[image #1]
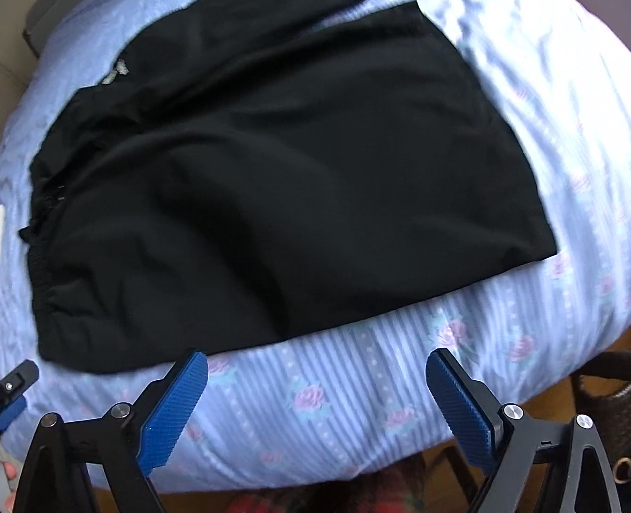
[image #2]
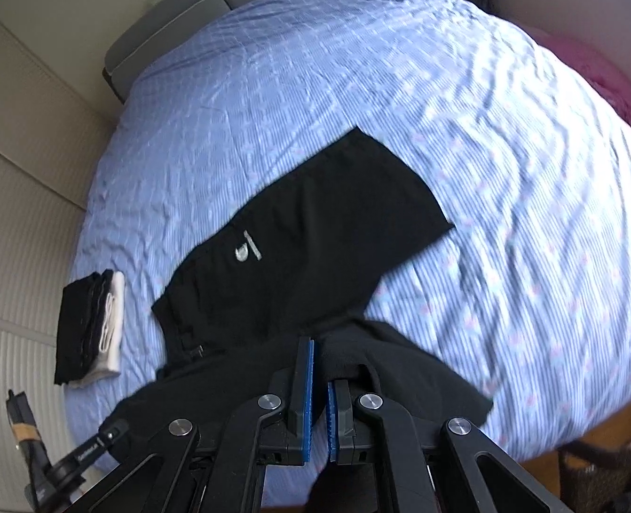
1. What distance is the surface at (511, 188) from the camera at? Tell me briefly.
The surface at (511, 188) is at a depth of 0.340 m.
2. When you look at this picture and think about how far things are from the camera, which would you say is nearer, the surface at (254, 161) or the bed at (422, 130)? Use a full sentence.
In the depth comparison of the surface at (254, 161) and the bed at (422, 130), the closer one is the bed at (422, 130).
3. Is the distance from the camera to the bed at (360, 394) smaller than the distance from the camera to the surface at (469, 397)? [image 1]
no
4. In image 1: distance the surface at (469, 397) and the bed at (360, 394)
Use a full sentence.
A straight line from the surface at (469, 397) to the bed at (360, 394) would be 0.105 m long.
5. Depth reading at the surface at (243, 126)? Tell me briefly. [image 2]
The surface at (243, 126) is at a depth of 0.609 m.
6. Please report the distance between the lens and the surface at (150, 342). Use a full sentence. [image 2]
The range from the camera to the surface at (150, 342) is 0.492 m.
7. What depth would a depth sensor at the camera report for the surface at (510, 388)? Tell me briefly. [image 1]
The depth of the surface at (510, 388) is 0.159 m.
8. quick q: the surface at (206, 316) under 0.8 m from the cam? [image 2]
yes
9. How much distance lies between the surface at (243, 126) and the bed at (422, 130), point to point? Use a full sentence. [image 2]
Going straight from the surface at (243, 126) to the bed at (422, 130) covers 0.399 m.
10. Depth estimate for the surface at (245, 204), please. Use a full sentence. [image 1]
The distance between the lens and the surface at (245, 204) is 0.171 m.
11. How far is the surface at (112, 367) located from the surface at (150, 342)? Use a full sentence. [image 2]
Taking depth into account, the surface at (112, 367) and the surface at (150, 342) are 0.137 m apart.
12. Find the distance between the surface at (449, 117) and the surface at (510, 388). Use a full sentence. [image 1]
Taking depth into account, the surface at (449, 117) and the surface at (510, 388) are 0.196 m apart.
